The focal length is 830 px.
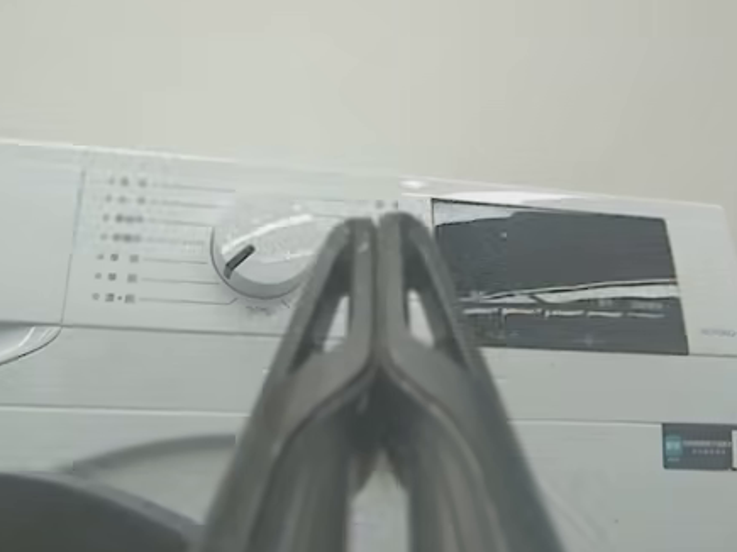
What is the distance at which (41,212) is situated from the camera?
0.425 meters

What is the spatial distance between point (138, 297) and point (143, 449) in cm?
7.7

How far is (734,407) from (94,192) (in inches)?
15.06

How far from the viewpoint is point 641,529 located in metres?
0.473

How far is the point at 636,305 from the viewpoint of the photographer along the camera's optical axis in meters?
0.490

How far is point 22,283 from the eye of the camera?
41.6 cm

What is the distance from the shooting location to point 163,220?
440 millimetres

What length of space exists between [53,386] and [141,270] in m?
0.070

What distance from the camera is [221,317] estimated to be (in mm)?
438

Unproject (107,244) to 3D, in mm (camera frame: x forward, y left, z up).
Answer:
(430, 134, 17)

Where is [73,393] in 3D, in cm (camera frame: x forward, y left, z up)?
(41.8, 14.4, -5.7)

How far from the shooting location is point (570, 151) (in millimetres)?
1063

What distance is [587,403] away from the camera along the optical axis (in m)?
0.474

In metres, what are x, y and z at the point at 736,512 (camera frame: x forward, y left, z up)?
(0.487, -0.211, -0.136)

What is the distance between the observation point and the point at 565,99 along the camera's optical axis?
1070 millimetres
